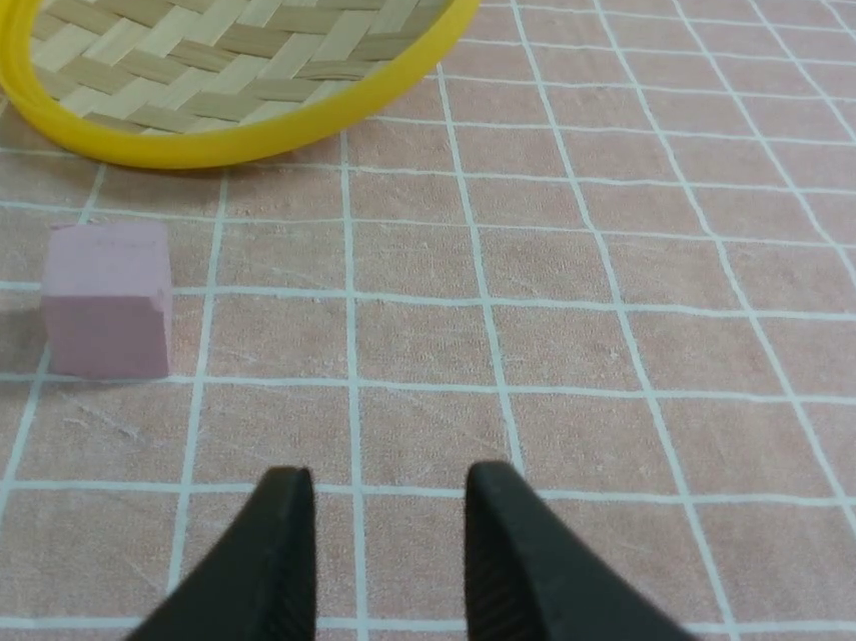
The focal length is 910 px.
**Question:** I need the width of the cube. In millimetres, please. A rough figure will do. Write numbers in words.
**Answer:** Thirty-five millimetres

